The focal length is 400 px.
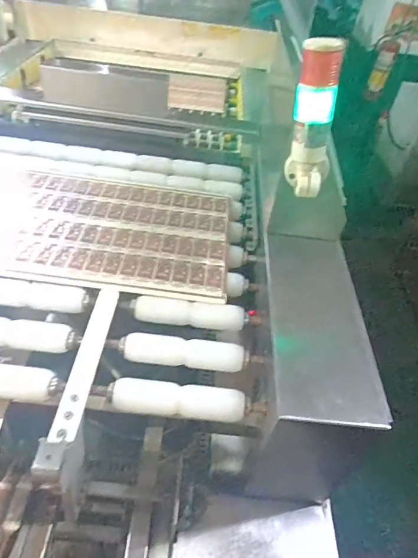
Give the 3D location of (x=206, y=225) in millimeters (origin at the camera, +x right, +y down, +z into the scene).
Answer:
(-5, -110, 829)

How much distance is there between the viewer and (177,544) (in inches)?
23.89

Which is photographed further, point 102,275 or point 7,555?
point 102,275

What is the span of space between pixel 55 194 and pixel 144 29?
0.888 meters

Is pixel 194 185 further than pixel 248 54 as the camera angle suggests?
No

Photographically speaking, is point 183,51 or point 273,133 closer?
point 273,133

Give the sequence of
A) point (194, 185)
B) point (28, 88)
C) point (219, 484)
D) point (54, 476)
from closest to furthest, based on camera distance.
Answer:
point (54, 476), point (219, 484), point (194, 185), point (28, 88)

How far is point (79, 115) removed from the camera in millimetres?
1011

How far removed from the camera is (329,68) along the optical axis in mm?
507

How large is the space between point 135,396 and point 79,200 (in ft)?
1.524

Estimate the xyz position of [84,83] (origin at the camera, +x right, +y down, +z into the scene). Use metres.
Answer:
(-0.303, -0.473, 0.977)

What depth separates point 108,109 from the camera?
1012mm

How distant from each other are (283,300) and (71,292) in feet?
1.155

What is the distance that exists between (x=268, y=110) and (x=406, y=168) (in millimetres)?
1677

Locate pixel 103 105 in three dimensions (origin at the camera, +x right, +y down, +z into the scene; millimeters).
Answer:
(-265, -433, 1007)

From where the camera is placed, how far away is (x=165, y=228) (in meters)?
0.809

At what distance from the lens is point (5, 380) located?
22.14 inches

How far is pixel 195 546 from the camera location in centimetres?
60.9

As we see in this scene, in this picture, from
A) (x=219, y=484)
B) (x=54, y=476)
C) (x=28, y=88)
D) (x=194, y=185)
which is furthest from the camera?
(x=28, y=88)

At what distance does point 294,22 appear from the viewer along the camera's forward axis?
232.7 cm

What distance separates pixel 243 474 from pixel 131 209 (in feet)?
1.783

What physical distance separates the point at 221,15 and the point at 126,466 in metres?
1.610

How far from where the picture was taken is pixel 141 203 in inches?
33.47
